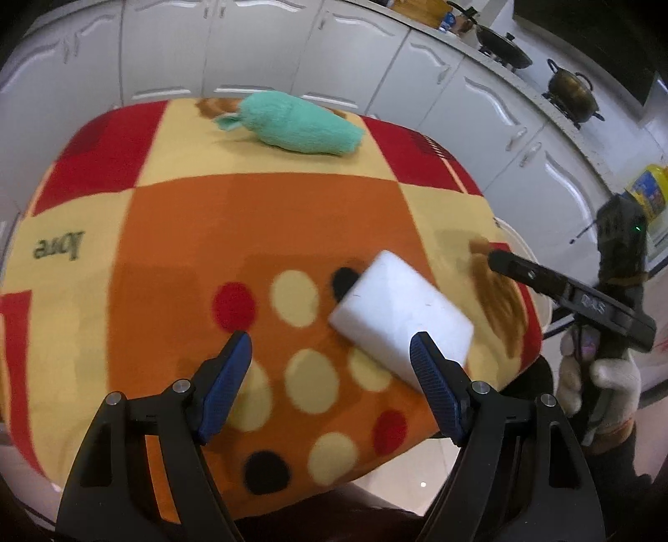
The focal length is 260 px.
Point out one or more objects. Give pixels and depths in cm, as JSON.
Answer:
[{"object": "table", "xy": [259, 217], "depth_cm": 18.3}, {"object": "white block", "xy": [400, 309], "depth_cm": 14.5}]

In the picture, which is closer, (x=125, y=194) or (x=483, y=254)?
(x=125, y=194)

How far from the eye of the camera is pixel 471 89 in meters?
0.648

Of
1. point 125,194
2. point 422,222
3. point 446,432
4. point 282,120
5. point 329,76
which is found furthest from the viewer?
point 329,76

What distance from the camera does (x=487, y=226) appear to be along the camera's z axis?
29.6 centimetres

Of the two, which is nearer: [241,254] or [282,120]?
[241,254]

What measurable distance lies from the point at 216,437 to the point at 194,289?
3.47 inches

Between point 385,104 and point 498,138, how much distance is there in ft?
2.417

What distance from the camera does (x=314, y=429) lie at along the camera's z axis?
0.125 metres

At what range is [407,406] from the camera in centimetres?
14.8

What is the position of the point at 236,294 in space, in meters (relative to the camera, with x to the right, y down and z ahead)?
(-0.058, 0.013, 0.151)

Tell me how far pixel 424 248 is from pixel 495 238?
0.151 meters

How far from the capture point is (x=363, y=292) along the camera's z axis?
5.60 inches

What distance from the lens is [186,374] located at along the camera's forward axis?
0.388ft

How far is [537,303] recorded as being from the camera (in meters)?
0.438

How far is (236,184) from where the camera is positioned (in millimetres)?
191

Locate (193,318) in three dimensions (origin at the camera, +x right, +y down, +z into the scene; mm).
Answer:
(-81, 27, 135)

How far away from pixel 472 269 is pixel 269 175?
0.219 m
